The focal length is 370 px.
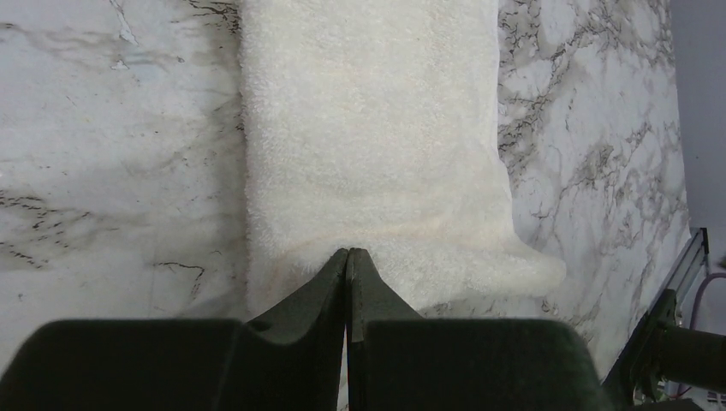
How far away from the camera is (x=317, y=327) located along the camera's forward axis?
73 millimetres

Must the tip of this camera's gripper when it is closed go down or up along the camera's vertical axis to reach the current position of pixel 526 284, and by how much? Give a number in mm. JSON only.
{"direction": "down", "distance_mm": 20}

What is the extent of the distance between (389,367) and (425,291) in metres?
0.139

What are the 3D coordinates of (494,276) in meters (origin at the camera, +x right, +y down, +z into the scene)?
(0.062, 0.032, 0.178)

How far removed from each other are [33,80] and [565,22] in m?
0.352

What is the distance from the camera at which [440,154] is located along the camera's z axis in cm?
18.5

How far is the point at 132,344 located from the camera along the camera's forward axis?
32mm

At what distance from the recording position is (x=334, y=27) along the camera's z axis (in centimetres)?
15.0

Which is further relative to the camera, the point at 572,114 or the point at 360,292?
the point at 572,114

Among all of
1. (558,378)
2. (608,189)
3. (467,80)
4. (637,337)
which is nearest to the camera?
(558,378)

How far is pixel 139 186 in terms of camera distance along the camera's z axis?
11.3cm

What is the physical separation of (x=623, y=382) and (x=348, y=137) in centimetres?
41.4

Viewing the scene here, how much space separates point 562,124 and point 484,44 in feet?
0.444

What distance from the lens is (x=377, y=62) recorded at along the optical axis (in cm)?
16.3

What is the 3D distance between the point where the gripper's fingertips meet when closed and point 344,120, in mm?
55

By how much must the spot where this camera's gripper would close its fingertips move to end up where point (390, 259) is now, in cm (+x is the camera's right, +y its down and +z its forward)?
(1.8, 0.3, 1.2)

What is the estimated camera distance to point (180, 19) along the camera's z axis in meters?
0.121

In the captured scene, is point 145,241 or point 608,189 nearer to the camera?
point 145,241

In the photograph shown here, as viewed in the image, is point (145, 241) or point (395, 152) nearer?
point (145, 241)

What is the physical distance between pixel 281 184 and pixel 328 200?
0.021 metres

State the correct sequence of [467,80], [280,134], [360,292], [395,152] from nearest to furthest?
[360,292], [280,134], [395,152], [467,80]

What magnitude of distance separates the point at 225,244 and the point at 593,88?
361 millimetres

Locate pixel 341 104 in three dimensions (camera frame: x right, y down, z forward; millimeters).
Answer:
(-10, -43, 151)

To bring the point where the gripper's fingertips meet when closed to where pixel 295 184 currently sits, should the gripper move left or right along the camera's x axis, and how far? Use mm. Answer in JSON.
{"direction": "left", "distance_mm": 19}

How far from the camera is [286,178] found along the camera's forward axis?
0.136 meters

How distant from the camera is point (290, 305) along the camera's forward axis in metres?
0.088

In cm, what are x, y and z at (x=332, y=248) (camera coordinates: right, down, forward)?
(-1.3, 1.5, 14.5)
